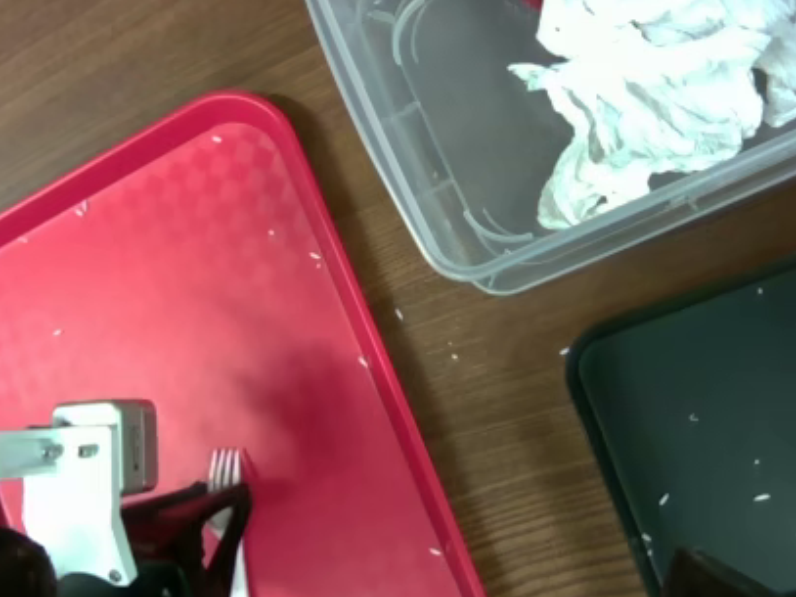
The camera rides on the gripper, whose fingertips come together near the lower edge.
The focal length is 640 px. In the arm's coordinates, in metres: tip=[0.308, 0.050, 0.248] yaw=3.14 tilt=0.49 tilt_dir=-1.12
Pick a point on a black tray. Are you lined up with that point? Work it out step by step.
Black tray: at (689, 370)
Spot straight below the gripper: (466, 409)
Error right in the image ≈ 0.112 m
Error up in the image ≈ 0.023 m
Image right, in the arm's axes = (cos(yaw), sin(yaw)) = (cos(3.14), sin(3.14)) = (-1.000, 0.002)
Image up, in the arm's axes = (-sin(yaw), cos(yaw)) = (-0.002, -1.000)
Move = error right * image right + error up * image up = 0.112 * (-1.000, 0.002) + 0.023 * (-0.002, -1.000) = (-0.112, -0.023) m
New position = tip + move = (0.308, 0.050) + (-0.112, -0.023) = (0.196, 0.027) m
Length of the move = sqrt((-0.112)^2 + (-0.023)^2) = 0.114 m
Lined up (within 0.02 m)? 0.114 >= 0.02, so no
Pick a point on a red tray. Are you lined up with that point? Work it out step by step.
Red tray: at (155, 286)
Spot straight below the gripper: (466, 409)
Error right in the image ≈ -0.189 m
Error up in the image ≈ 0.071 m
Image right, in the arm's axes = (cos(yaw), sin(yaw)) = (cos(3.14), sin(3.14)) = (-1.000, 0.002)
Image up, in the arm's axes = (-sin(yaw), cos(yaw)) = (-0.002, -1.000)
Move = error right * image right + error up * image up = -0.189 * (-1.000, 0.002) + 0.071 * (-0.002, -1.000) = (0.189, -0.071) m
New position = tip + move = (0.308, 0.050) + (0.189, -0.071) = (0.497, -0.021) m
Length of the move = sqrt(0.189^2 + (-0.071)^2) = 0.202 m
Lined up (within 0.02 m)? 0.202 >= 0.02, so no
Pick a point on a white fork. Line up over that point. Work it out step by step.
White fork: at (225, 460)
Spot straight below the gripper: (466, 409)
Error right in the image ≈ -0.140 m
Error up in the image ≈ -0.033 m
Image right, in the arm's axes = (cos(yaw), sin(yaw)) = (cos(3.14), sin(3.14)) = (-1.000, 0.002)
Image up, in the arm's axes = (-sin(yaw), cos(yaw)) = (-0.002, -1.000)
Move = error right * image right + error up * image up = -0.140 * (-1.000, 0.002) + (-0.033) * (-0.002, -1.000) = (0.140, 0.033) m
New position = tip + move = (0.308, 0.050) + (0.140, 0.033) = (0.448, 0.083) m
Length of the move = sqrt(0.140^2 + 0.033^2) = 0.144 m
Lined up before moving (within 0.02 m)? 0.144 >= 0.02, so no
